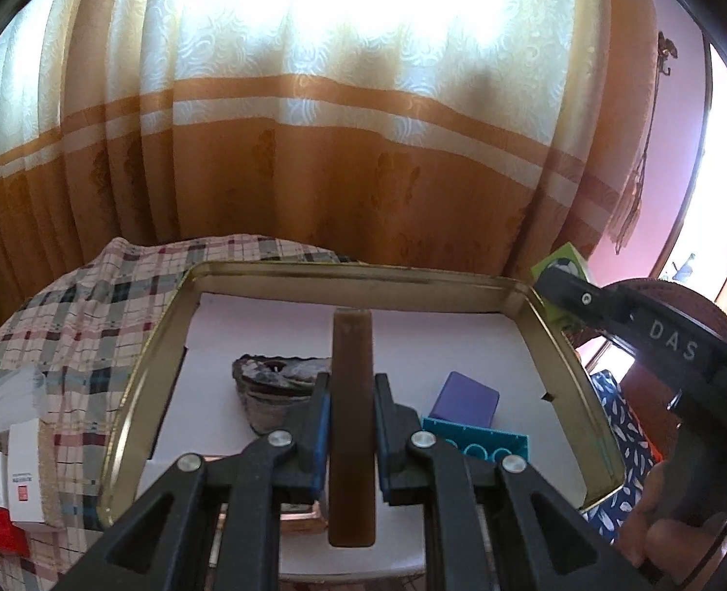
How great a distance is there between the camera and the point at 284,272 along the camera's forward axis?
22.4 cm

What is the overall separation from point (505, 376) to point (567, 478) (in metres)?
0.100

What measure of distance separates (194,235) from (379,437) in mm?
432

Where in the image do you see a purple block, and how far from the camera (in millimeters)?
(467, 401), 171 millimeters

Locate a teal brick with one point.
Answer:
(477, 444)

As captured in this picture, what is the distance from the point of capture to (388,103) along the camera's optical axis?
314 millimetres

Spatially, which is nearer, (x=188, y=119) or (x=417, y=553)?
(x=417, y=553)

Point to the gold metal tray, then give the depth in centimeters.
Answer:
(166, 335), 16.3 centimeters

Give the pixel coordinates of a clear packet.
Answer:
[13,396]

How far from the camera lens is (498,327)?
253mm

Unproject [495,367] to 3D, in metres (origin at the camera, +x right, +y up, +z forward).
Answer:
(0.107, -0.057, 0.219)

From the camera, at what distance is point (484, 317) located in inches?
10.29

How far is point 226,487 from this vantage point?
60mm

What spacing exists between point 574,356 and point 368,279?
174 millimetres

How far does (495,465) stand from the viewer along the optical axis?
0.068 m

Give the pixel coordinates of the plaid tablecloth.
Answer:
[78, 316]

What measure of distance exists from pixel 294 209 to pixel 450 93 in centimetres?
26.6

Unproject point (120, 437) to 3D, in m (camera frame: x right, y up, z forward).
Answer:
(-0.120, -0.069, 0.097)

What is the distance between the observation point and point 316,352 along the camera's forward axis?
211mm

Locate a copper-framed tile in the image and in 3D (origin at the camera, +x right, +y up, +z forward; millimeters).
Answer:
[297, 510], at (-30, -99, 109)

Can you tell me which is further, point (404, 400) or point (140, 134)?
point (140, 134)

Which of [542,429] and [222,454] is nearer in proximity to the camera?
[222,454]

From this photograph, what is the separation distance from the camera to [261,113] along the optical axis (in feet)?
1.108
